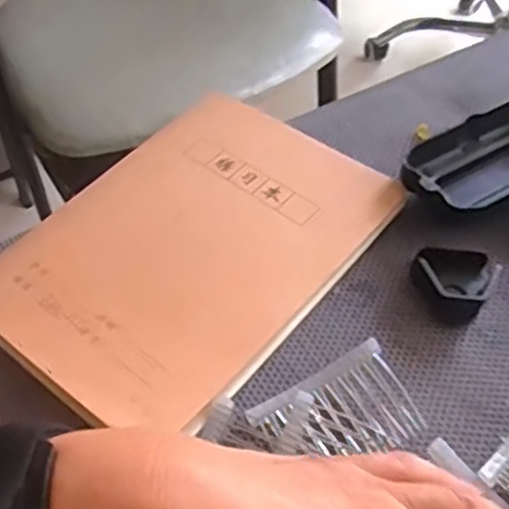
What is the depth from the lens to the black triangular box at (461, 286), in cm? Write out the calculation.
Edge pixels: (410, 271), (501, 271)
Real size across the line of sight: about 4.5 cm
Size in the image = 501 - 410 = 91 px
Focal length: about 720 px
Distance = focal length * real size / size in the image = 720 * 4.5 / 91 = 35.6 cm
